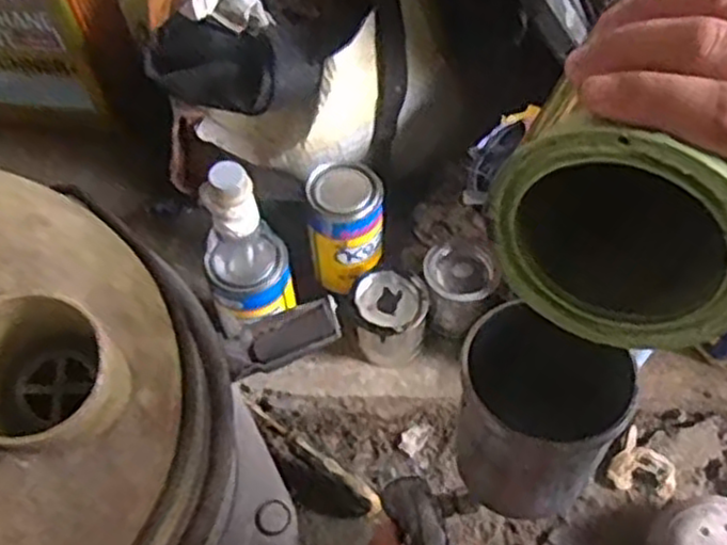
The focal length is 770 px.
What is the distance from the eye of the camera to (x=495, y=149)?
0.704 m

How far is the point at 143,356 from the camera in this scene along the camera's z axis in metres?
0.373

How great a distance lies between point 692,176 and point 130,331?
256 millimetres

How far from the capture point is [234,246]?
0.631 meters

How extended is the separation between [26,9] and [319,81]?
12.42 inches

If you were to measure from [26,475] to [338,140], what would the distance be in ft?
1.633

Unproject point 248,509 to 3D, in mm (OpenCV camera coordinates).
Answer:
(-98, 203, 662)

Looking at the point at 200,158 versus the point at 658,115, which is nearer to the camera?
the point at 658,115

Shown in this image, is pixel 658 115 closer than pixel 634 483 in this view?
Yes

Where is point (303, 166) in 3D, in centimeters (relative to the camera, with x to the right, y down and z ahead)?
(-5.8, -10.3, 76.4)

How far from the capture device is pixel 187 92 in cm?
71.6

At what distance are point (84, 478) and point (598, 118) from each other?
256 millimetres

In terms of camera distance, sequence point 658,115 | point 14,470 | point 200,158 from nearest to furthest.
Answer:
point 658,115 → point 14,470 → point 200,158

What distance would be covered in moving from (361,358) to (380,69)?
27.9 centimetres

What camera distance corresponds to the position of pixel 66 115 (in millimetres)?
897

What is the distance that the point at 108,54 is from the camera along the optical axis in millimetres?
853

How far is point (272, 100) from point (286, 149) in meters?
0.070

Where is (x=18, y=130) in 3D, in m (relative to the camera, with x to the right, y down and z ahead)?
(-0.403, -0.166, 0.929)

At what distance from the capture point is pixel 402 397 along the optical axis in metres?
0.745

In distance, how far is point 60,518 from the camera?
32.9 centimetres

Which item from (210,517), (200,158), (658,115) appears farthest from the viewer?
(200,158)

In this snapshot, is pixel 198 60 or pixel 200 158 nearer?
pixel 198 60

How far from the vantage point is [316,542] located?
726 mm
